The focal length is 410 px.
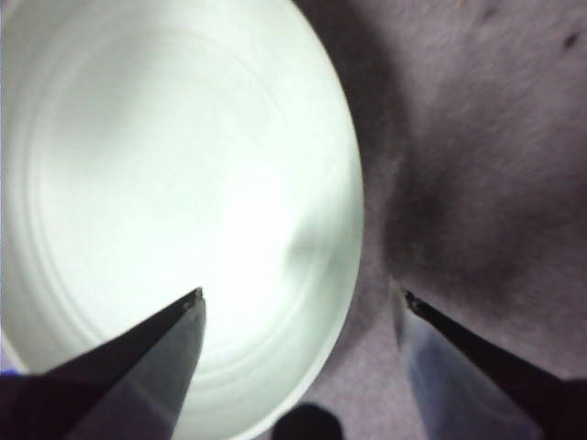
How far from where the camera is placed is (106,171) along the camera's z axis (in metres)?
0.18

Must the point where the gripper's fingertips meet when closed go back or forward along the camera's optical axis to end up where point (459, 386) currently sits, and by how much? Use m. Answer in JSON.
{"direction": "back", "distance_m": 0.042}

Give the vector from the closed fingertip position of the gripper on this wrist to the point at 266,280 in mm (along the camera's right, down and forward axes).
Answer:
(-13, -2, 22)

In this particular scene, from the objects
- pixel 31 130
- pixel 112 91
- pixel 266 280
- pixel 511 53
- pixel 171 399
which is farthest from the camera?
pixel 31 130

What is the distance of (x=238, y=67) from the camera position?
0.15 m

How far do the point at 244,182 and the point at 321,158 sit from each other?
3.5 centimetres

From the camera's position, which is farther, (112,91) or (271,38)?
(112,91)

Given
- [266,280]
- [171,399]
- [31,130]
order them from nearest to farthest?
[171,399]
[266,280]
[31,130]

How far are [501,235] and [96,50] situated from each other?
17.5 cm

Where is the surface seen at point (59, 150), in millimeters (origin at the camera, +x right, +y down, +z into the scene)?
(-112, -32, 193)

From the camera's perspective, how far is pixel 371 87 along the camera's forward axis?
14.0 cm

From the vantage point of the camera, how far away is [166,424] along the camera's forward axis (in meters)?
0.10

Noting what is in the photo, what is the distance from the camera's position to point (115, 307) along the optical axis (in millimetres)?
188

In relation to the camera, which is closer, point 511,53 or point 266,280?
point 511,53

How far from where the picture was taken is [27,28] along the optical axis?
0.568 ft

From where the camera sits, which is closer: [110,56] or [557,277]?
[557,277]

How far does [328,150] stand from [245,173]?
38mm

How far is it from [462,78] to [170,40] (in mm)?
109

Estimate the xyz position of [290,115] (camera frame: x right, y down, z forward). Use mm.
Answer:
(-4, -36, 143)

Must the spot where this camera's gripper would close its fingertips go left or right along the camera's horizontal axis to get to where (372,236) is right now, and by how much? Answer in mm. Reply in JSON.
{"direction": "right", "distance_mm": 25}

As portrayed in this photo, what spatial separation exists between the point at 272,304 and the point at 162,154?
0.250 ft

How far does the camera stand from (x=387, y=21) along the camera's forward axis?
13.7cm

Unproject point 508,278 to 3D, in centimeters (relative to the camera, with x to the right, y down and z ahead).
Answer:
(6.5, 1.9, 13.0)

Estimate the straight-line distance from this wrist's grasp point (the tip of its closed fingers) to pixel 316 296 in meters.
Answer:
0.009

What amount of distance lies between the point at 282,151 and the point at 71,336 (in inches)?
5.35

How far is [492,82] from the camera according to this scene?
12.7 cm

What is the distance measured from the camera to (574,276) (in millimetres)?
123
